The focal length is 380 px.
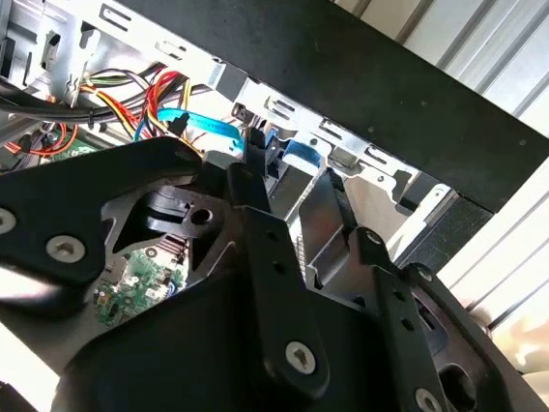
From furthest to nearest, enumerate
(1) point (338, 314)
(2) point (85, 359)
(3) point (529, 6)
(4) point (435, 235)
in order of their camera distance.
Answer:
(3) point (529, 6)
(4) point (435, 235)
(1) point (338, 314)
(2) point (85, 359)

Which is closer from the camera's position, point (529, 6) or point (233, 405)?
point (233, 405)

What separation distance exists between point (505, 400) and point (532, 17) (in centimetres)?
30.4

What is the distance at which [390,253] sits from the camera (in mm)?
185

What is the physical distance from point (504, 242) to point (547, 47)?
182 millimetres

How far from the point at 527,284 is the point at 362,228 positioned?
0.369m

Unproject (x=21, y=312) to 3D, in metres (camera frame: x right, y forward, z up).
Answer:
(-0.042, 0.062, -0.018)

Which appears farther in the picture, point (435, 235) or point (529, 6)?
point (529, 6)

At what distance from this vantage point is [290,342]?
67mm

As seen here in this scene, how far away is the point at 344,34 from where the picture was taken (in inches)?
5.21

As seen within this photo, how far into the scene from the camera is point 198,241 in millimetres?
117

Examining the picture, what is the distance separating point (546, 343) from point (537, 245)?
1.067 feet

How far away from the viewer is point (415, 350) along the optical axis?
82 millimetres

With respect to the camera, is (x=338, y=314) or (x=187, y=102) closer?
(x=338, y=314)

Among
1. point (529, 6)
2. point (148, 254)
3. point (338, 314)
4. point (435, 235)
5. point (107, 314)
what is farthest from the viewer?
point (107, 314)

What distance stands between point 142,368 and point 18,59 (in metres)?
0.328

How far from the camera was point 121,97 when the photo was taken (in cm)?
31.0

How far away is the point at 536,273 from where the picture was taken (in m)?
0.398

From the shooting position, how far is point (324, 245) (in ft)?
0.454

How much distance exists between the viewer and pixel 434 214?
0.173 metres

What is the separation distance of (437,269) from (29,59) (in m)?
0.325

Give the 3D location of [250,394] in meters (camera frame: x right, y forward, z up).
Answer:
(-0.004, 0.063, -0.031)

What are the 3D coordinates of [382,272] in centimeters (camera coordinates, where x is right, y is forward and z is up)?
(2.9, 10.5, -1.8)
